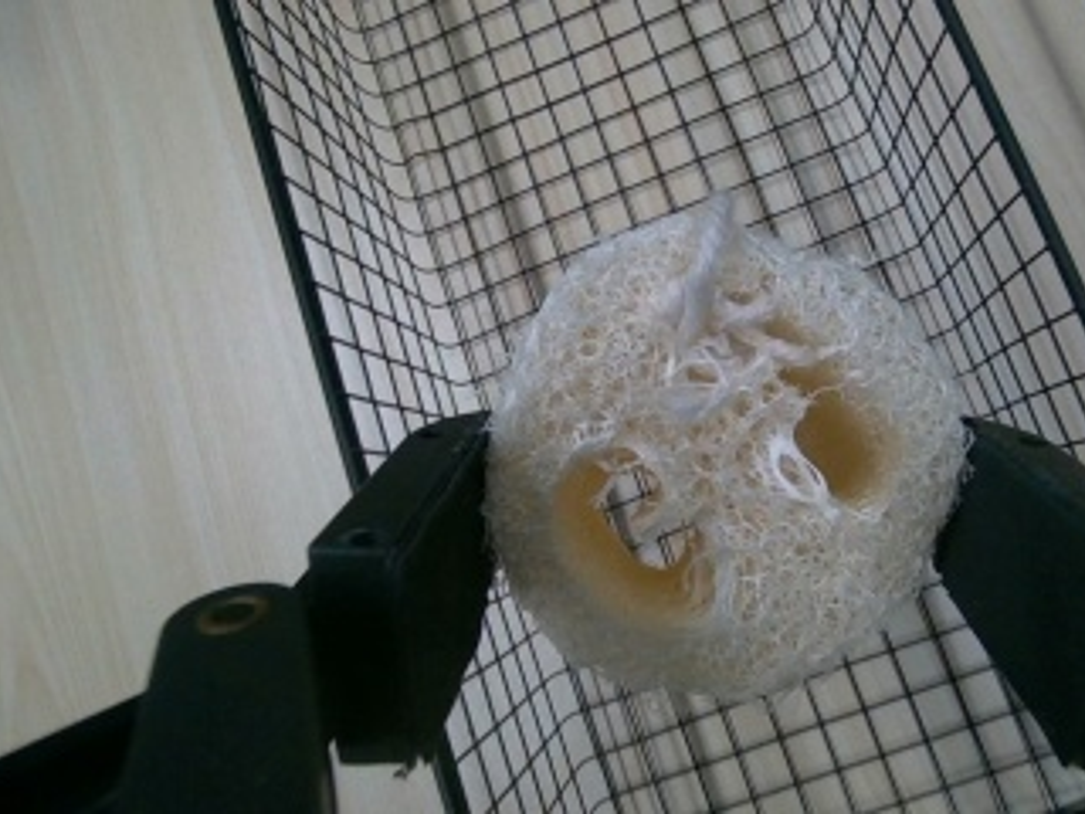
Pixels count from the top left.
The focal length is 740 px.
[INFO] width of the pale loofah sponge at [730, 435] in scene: 4.9 cm.
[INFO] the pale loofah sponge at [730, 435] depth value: 7.7 cm.
